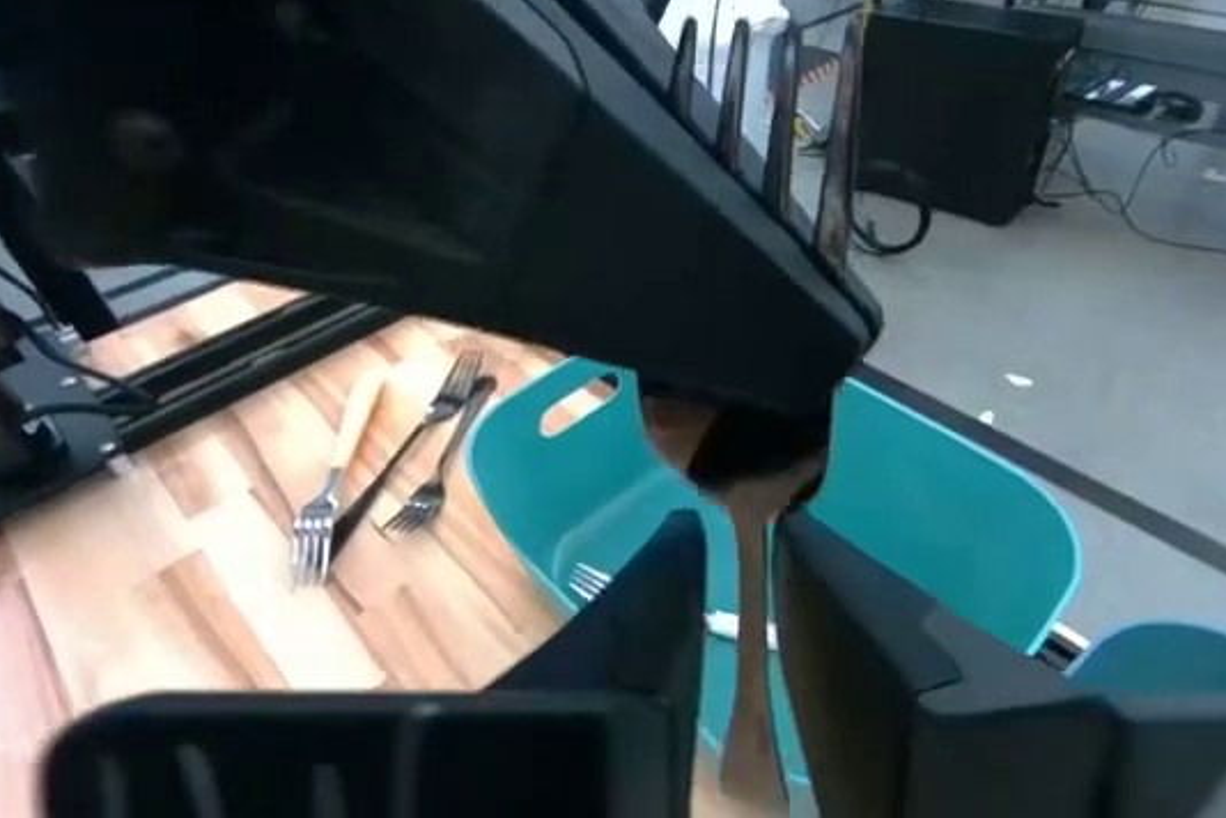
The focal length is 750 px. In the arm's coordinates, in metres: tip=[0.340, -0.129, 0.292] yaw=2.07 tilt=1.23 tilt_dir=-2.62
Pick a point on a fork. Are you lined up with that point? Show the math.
Fork: at (754, 564)
Where the gripper would land if it went straight down: (745, 536)
Gap right in the picture ≈ 0.001 m
Gap up in the picture ≈ 0.000 m
Picture right, in the arm's axes = (cos(yaw), sin(yaw)) = (cos(2.07), sin(2.07)) = (-0.479, 0.878)
Picture up, in the arm's axes = (-sin(yaw), cos(yaw)) = (-0.878, -0.479)
Move = gap right × picture right + gap up × picture up = 0.001 × (-0.479, 0.878) + 0.000 × (-0.878, -0.479) = (0.000, 0.001) m
Target = tip + move = (0.340, -0.129) + (0.000, 0.001) = (0.340, -0.128) m
Length of the move = √(0.000² + 0.001²) = 0.001 m
Lined up (within 0.02 m)? 0.001 < 0.02, so yes
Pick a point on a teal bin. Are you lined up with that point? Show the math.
Teal bin: at (953, 531)
Where the gripper would land if it went straight down: (745, 536)
Gap right in the picture ≈ 0.123 m
Gap up in the picture ≈ 0.188 m
Picture right, in the arm's axes = (cos(yaw), sin(yaw)) = (cos(2.07), sin(2.07)) = (-0.479, 0.878)
Picture up, in the arm's axes = (-sin(yaw), cos(yaw)) = (-0.878, -0.479)
Move = gap right × picture right + gap up × picture up = 0.123 × (-0.479, 0.878) + 0.188 × (-0.878, -0.479) = (-0.224, 0.018) m
Target = tip + move = (0.340, -0.129) + (-0.224, 0.018) = (0.116, -0.111) m
Length of the move = √((-0.224)² + 0.018²) = 0.225 m
Lined up (within 0.02 m)? 0.225 ≥ 0.02, so no
